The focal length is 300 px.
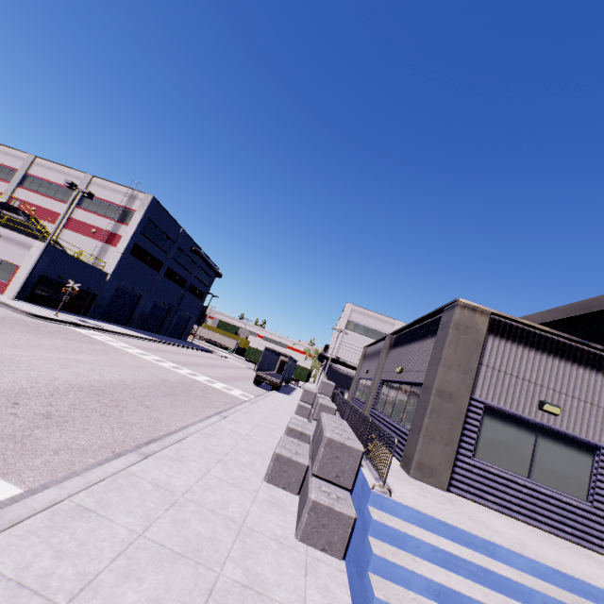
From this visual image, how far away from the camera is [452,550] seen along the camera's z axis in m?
4.94

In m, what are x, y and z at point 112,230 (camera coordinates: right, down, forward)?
(-21.11, -7.95, 33.69)

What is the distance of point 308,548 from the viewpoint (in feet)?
18.2

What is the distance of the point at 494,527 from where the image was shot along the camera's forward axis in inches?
247

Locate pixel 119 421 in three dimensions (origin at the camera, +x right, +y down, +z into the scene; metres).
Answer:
(-5.26, 3.44, 8.70)

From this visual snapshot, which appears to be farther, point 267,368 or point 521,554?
point 267,368

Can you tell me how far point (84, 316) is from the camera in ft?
99.8

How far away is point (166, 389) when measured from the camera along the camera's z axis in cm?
1468

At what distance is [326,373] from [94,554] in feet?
138

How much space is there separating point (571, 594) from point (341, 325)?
41342 millimetres

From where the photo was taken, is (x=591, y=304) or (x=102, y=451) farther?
(x=591, y=304)

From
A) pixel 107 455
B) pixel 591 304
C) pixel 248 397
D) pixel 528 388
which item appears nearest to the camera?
pixel 107 455

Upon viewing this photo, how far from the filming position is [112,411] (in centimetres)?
928

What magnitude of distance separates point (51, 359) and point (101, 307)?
77.9 feet

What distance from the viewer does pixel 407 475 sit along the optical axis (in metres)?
7.98

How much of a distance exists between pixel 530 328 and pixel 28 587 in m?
11.2

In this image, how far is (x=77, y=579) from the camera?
10.9 ft

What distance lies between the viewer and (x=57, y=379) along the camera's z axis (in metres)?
10.1

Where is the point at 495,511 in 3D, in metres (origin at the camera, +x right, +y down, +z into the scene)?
(4.98, 5.36, 7.75)

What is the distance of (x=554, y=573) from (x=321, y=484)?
4188 mm

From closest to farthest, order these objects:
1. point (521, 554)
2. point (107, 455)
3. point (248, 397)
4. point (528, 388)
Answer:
point (521, 554) → point (107, 455) → point (528, 388) → point (248, 397)

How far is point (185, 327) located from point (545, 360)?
175 ft

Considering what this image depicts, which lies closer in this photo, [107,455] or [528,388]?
[107,455]
